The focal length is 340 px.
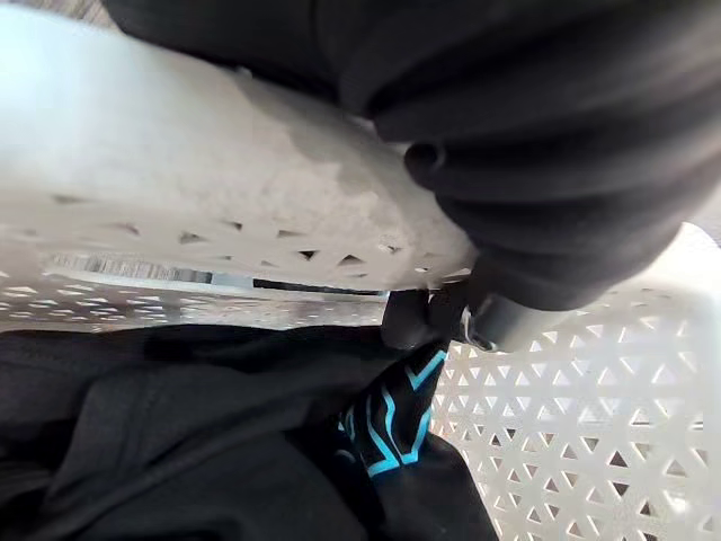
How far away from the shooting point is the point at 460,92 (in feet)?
0.148

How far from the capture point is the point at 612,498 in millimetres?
131

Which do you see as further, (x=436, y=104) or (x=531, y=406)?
(x=531, y=406)

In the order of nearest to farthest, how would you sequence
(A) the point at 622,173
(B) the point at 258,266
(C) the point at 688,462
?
(A) the point at 622,173, (B) the point at 258,266, (C) the point at 688,462

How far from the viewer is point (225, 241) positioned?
0.230ft

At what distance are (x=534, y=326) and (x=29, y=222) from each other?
10.4 cm

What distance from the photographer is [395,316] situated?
115 millimetres

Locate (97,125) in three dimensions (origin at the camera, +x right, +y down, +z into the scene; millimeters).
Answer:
(-37, -21, 46)

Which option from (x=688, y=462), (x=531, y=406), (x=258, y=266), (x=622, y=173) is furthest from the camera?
(x=531, y=406)

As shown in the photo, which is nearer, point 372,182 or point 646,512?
point 372,182

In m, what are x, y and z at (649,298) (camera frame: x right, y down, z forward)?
(0.102, 0.006, 0.125)

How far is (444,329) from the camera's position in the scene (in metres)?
0.108

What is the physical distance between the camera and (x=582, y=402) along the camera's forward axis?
144 mm

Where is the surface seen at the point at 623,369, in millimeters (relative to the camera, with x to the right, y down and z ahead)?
(101, 35, 136)

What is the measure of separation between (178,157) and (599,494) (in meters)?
0.177

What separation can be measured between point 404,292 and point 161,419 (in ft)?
0.255

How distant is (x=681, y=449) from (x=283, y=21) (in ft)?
0.553

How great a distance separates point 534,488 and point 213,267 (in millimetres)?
167

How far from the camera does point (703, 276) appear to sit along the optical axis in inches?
4.38

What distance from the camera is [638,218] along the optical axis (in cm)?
5.2

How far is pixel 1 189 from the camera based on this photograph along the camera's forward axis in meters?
0.047

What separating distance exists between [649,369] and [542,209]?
11.8 centimetres

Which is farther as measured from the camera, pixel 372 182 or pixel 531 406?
pixel 531 406
